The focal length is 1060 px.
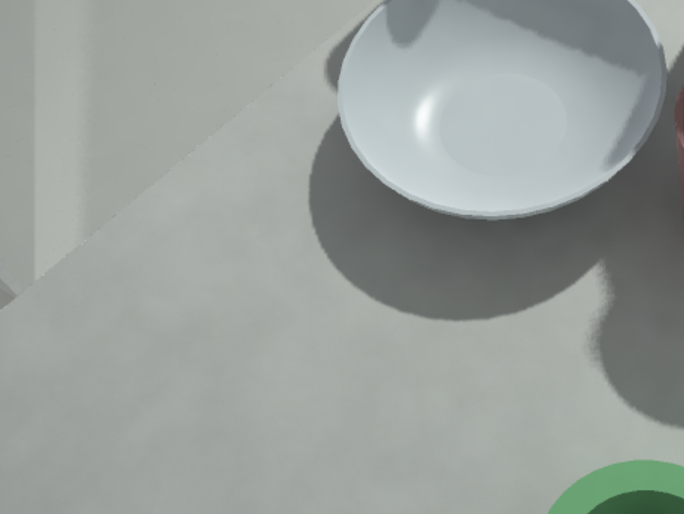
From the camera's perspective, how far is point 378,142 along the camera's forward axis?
2.093 feet

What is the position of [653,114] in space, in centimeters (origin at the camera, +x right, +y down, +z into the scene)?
(17.2, -7.8, 58.2)

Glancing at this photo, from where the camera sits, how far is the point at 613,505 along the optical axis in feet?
1.63

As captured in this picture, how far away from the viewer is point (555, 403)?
561 millimetres

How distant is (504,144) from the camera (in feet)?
2.12

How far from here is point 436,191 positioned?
24.54 inches

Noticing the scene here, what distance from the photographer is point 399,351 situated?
59.4 centimetres

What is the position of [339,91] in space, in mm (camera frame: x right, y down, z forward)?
(-1, -98, 631)

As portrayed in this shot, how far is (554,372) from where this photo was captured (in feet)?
1.87

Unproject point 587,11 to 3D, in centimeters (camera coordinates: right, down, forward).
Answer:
(15.1, -15.1, 65.0)

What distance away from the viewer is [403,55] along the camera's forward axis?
2.199 feet

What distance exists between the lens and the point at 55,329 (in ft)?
2.12
